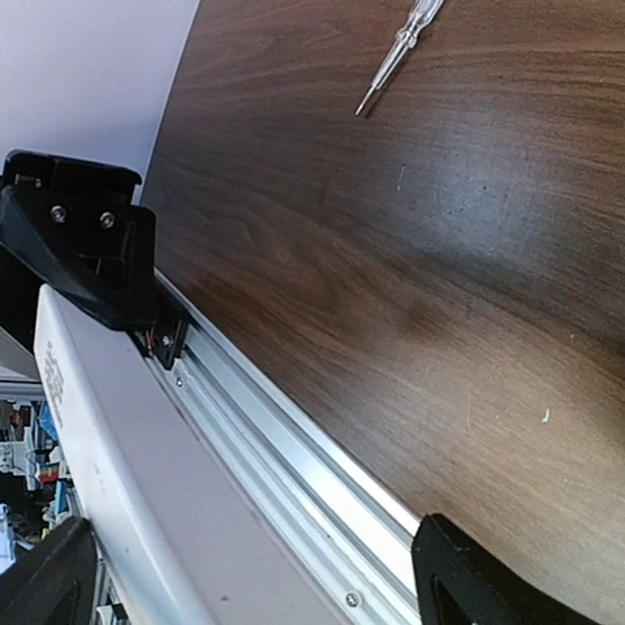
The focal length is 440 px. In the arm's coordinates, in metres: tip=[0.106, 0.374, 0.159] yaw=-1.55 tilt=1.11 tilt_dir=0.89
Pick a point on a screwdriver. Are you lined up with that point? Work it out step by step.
Screwdriver: at (402, 44)
Spot straight below the gripper: (256, 546)
Offset right in the picture ≈ -0.028 m (measured in the arm's xy plane; from this camera angle, the point appears right of the landing spot)
Offset up in the picture ≈ 0.245 m
Picture right, in the arm's axes = (cos(yaw), sin(yaw)) = (cos(-1.55), sin(-1.55)) = (0.021, -1.000)
Picture up, in the arm's axes = (-sin(yaw), cos(yaw)) = (1.000, 0.021)
Move = offset right × picture right + offset up × picture up = -0.028 × (0.021, -1.000) + 0.245 × (1.000, 0.021) = (0.244, 0.033) m
Goal = tip + move = (0.106, 0.374) + (0.244, 0.033) = (0.350, 0.407) m
Distance to move = √(0.244² + 0.033²) = 0.246 m
Lined up (within 0.02 m)? 0.246 ≥ 0.02, so no
